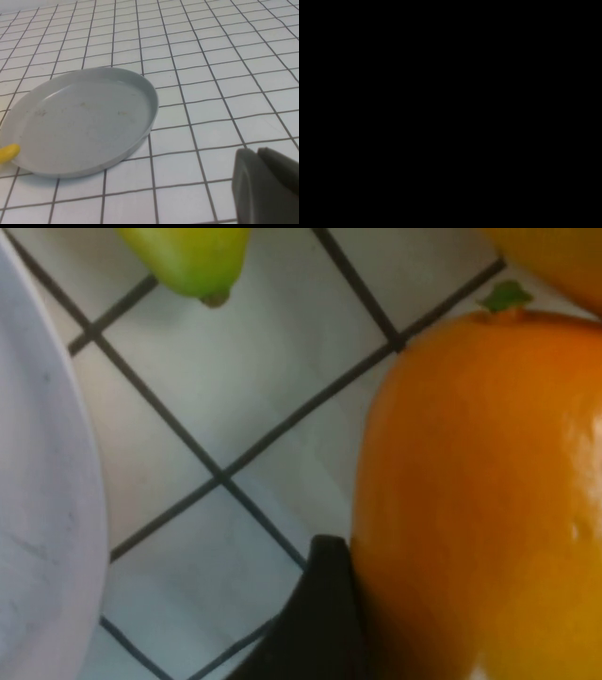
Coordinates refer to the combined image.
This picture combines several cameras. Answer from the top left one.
range the spot at pixel [154, 78] to the grey plate located at [80, 121]: 0.129 m
the grey plate located at [80, 121] depth estimate: 0.360 m
depth of the spot at pixel [213, 64]: 0.427 m
camera-to-spot at pixel [74, 213] distance: 0.262 m
straight-line distance the spot at pixel [11, 125] to the spot at pixel [74, 213]: 0.158 m
deeper of the spot at pixel [27, 91] and the spot at pixel [11, 125]: The spot at pixel [27, 91]
